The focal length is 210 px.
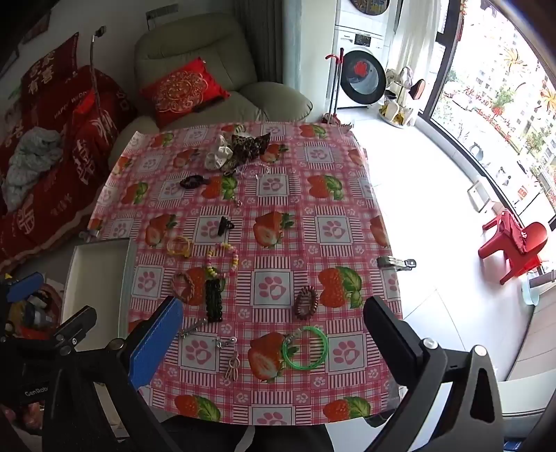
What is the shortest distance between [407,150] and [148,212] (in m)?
1.967

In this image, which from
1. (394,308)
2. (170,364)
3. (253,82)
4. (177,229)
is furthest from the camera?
(253,82)

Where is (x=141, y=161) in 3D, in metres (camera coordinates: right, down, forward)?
(-0.423, -0.247, 0.567)

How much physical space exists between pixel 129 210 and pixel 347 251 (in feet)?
1.759

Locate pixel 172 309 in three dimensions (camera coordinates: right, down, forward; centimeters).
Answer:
(-5.1, 3.6, 9.6)

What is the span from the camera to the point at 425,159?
1467 millimetres

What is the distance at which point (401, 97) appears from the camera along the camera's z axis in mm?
1477

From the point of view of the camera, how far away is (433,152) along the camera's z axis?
1538 mm

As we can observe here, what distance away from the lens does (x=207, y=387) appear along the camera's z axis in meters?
0.284

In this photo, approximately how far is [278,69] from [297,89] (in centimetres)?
17.3

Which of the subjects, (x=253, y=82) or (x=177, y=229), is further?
(x=253, y=82)

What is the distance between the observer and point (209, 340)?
0.325 m

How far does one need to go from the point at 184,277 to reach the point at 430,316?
3.860 feet

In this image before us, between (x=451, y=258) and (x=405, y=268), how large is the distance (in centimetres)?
106.1

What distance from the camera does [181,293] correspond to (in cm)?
36.7

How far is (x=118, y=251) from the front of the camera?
40.2 centimetres

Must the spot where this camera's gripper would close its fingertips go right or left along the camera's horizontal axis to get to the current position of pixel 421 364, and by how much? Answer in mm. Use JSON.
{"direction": "right", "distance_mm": 55}

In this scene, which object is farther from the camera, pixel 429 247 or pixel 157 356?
pixel 429 247

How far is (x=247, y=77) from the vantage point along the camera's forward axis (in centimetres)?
107.6

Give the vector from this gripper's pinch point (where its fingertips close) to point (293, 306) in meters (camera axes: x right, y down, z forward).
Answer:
(0.036, 0.082, 0.226)

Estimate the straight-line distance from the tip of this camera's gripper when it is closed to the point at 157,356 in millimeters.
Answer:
77

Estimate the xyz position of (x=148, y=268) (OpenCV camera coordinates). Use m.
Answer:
(-0.257, 0.065, 0.389)

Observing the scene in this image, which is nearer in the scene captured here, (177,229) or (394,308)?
(394,308)

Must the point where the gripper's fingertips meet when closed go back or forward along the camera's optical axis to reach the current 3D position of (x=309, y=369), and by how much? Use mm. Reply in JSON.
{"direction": "forward", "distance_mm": 171}

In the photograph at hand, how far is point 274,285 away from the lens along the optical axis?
373mm

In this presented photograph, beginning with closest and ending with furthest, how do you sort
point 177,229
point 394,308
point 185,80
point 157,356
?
1. point 157,356
2. point 394,308
3. point 177,229
4. point 185,80

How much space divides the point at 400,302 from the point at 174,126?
1.089 metres
